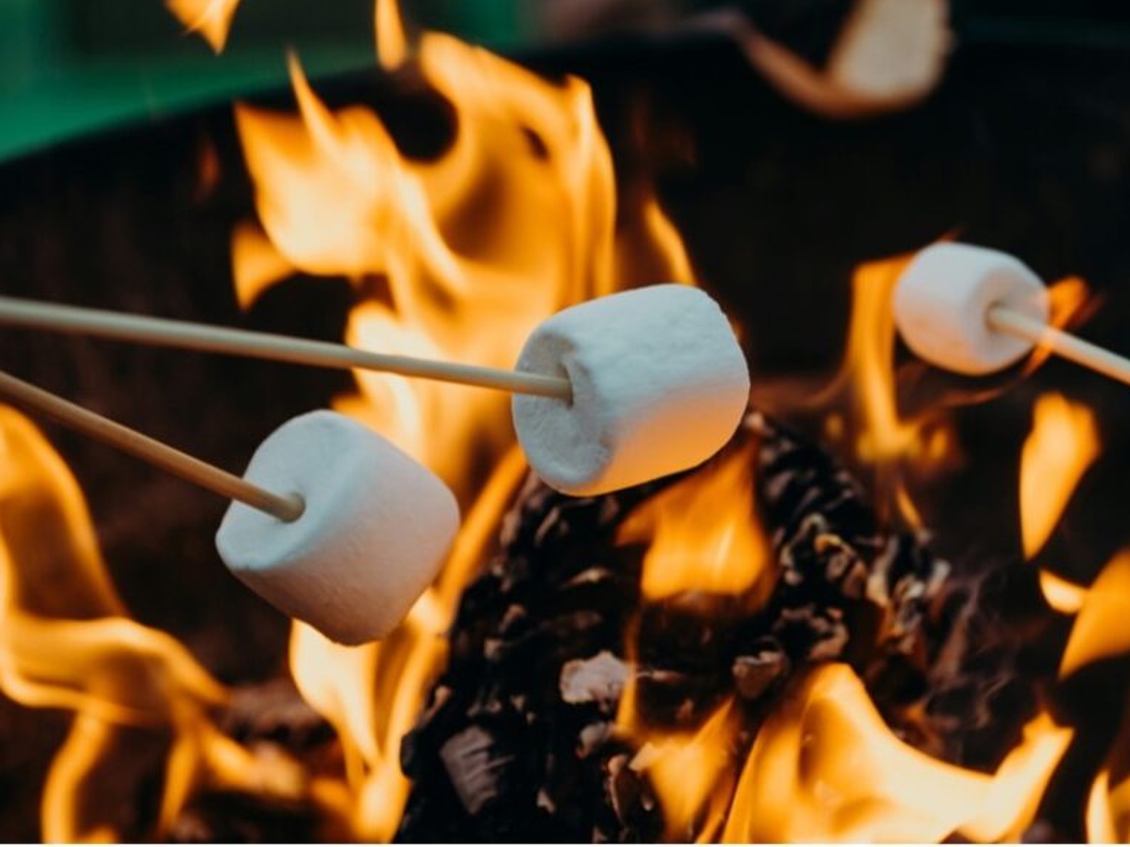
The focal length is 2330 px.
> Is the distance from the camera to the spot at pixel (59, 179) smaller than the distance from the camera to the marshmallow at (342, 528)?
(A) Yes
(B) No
B
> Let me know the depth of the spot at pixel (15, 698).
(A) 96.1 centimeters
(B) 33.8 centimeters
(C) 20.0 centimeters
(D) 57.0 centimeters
B
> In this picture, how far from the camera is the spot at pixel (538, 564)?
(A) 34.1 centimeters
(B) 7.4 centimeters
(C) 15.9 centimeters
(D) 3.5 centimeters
A
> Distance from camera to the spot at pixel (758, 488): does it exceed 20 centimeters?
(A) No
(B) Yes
B
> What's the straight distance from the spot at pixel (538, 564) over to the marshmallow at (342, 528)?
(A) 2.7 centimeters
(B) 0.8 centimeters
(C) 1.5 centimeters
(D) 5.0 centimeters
D
